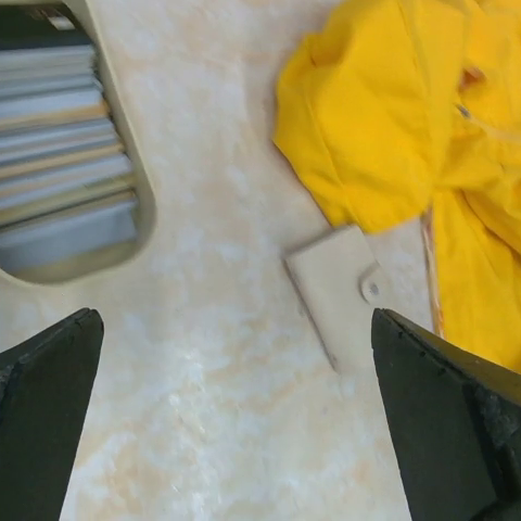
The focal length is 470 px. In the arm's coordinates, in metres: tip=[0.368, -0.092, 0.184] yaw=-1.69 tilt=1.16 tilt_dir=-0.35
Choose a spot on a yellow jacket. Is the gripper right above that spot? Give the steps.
Yellow jacket: at (439, 116)
Going straight down, the gripper lands at: (112, 345)
Gap right in the image ≈ 0.246 m
Gap up in the image ≈ 0.193 m
Image right, in the arm's axes = (cos(yaw), sin(yaw)) = (cos(-1.69), sin(-1.69)) = (-0.119, -0.993)
Image up, in the arm's axes = (-sin(yaw), cos(yaw)) = (0.993, -0.119)
Move = gap right × image right + gap up × image up = 0.246 × (-0.119, -0.993) + 0.193 × (0.993, -0.119) = (0.162, -0.267) m
Goal = tip + move = (0.368, -0.092) + (0.162, -0.267) = (0.530, -0.359) m
Length of the move = √(0.162² + (-0.267)²) = 0.312 m
Lined up (within 0.02 m)? 0.312 ≥ 0.02, so no
